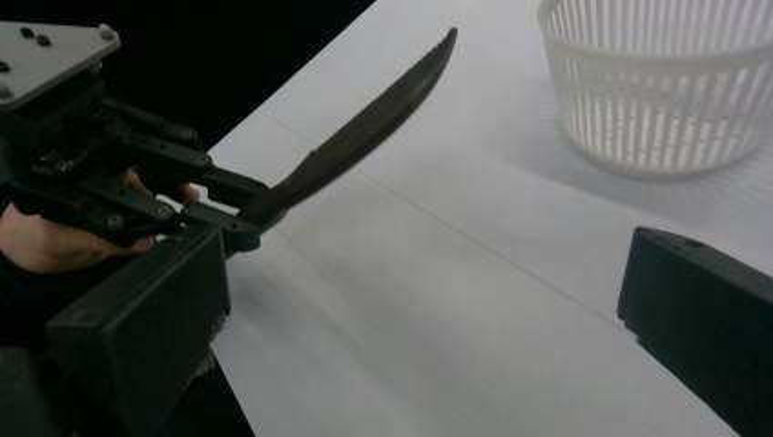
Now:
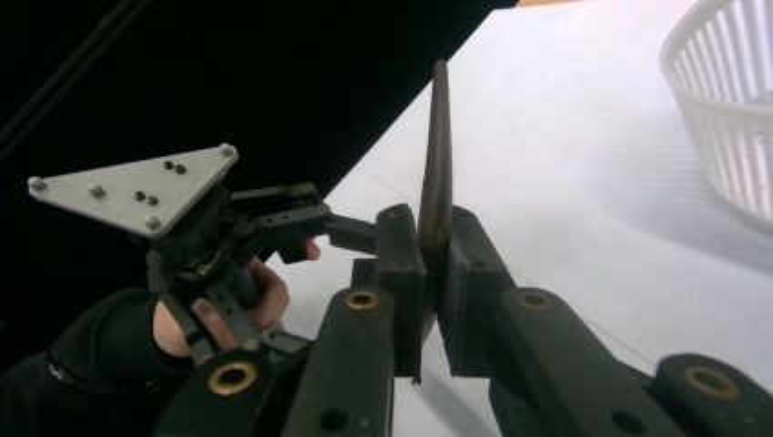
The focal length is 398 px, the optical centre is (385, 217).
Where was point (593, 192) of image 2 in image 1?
[477, 135]
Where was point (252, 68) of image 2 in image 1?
out of view
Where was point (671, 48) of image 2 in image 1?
[549, 2]
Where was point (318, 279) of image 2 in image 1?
hidden
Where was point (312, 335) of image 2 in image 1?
hidden
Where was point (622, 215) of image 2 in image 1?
[498, 154]
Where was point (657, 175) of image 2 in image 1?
[527, 123]
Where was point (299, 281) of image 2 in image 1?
hidden
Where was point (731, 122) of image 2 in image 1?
[581, 62]
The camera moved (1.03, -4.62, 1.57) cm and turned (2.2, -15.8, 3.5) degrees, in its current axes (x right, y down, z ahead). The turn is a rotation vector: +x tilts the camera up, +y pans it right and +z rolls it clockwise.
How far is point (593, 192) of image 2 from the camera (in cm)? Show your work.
Match in image 1: (477, 135)
Lens distortion: small
With the camera's turn undone = (477, 135) rotated by (-2.2, 15.8, -3.5) degrees = (597, 133)
Disparity in y = 133 − 192 = -59 px
Pixels from centre = 133 − 217 = -84 px
Depth = (focal length × move down − pixels from centre × move ahead) / disparity = (398 × (-4.62) − (-84) × 1.57) / (-59) = (-1838.76 − (-131.88)) / (-59) = -1706.88 / (-59) = 28.9 cm
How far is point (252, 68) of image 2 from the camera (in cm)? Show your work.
Match in image 1: out of view, so can't triangulate
Estimated depth ≈ 102.6 cm
